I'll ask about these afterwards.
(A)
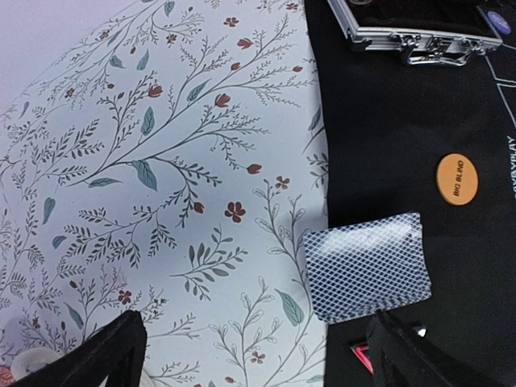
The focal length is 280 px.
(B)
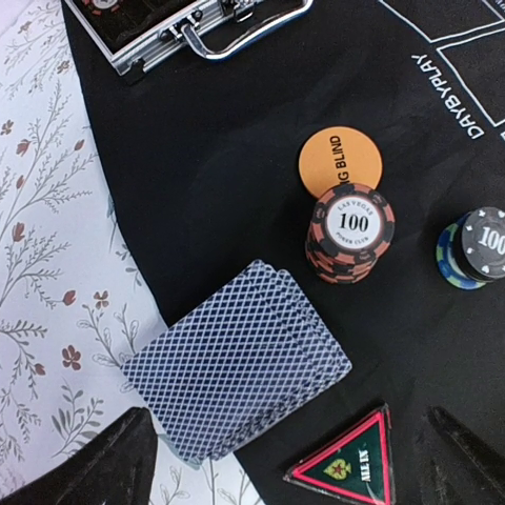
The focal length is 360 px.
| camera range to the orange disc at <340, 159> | 20.2 centimeters |
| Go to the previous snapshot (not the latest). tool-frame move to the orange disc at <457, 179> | 18.7 centimeters right / 0.6 centimeters up / 13.1 centimeters forward |
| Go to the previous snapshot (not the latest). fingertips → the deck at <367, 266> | 12.2 centimeters |
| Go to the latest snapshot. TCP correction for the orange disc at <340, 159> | 3.2 centimeters right / 4.6 centimeters up |
